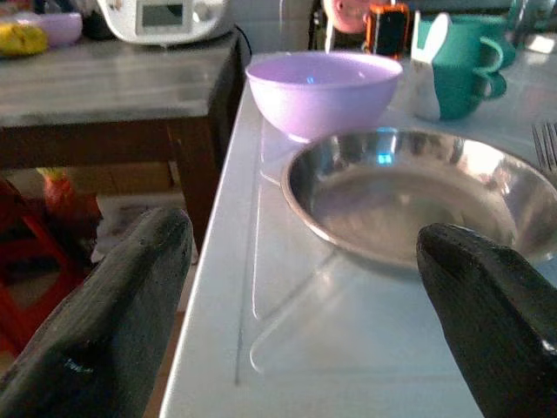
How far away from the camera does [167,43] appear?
762 millimetres

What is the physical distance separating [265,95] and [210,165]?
0.784ft

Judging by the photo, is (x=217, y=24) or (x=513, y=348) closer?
(x=513, y=348)

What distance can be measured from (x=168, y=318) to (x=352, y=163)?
0.21 m

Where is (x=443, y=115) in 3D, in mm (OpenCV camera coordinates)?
(163, -93, 355)

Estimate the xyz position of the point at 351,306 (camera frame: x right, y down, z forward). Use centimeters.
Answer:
(3.4, 4.8, 17.0)

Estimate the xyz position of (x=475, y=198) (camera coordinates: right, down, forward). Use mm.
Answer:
(131, -7, 237)

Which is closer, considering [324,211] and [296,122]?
[324,211]

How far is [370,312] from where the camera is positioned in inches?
6.59

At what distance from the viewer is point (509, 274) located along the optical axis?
67 millimetres

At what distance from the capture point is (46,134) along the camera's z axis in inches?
18.71

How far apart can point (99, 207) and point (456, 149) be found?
1.04m

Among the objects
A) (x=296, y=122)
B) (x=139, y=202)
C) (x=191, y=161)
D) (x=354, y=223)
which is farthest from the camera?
(x=139, y=202)

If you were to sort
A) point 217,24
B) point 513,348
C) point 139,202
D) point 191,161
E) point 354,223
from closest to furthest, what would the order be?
point 513,348 → point 354,223 → point 191,161 → point 217,24 → point 139,202

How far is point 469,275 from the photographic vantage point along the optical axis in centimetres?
7.4

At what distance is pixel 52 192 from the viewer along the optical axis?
1.07 metres

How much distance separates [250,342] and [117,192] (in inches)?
40.52

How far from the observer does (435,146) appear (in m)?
0.26

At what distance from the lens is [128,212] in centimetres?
101.7

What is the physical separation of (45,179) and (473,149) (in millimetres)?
1201

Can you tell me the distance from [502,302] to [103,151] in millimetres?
538

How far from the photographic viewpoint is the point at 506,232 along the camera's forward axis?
0.21m
